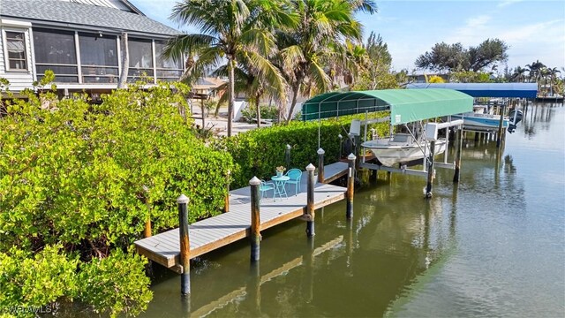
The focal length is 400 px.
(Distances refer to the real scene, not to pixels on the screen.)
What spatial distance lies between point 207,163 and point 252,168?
11.8 feet

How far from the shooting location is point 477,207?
47.7 ft

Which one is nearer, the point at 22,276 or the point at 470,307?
the point at 22,276

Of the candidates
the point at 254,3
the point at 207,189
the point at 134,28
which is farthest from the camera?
the point at 134,28

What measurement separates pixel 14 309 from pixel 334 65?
18.7 metres

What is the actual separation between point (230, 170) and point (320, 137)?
6.56m

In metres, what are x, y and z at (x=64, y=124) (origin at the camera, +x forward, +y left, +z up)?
(8.55, 4.61, 0.74)

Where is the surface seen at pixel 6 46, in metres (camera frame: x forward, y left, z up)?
(18.39, 12.56, 5.12)

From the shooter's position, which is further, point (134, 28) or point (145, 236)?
point (134, 28)

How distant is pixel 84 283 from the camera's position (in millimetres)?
6734

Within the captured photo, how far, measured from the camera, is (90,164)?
25.6 ft

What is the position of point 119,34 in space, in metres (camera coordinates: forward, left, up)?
(22.14, 8.93, 6.80)

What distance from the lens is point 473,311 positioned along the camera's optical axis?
26.0 feet

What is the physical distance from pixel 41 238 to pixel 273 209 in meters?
5.42

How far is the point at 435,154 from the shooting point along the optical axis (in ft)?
57.4

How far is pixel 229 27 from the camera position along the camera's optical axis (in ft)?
46.9

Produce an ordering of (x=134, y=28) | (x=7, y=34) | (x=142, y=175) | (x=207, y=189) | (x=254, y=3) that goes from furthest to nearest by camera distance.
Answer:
(x=134, y=28), (x=7, y=34), (x=254, y=3), (x=207, y=189), (x=142, y=175)

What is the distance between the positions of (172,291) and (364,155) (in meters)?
10.3

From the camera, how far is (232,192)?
12477 mm

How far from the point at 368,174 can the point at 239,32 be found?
8.93 meters

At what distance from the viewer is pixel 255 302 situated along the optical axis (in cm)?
839

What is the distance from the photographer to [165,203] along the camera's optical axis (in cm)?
921

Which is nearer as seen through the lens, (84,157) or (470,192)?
(84,157)
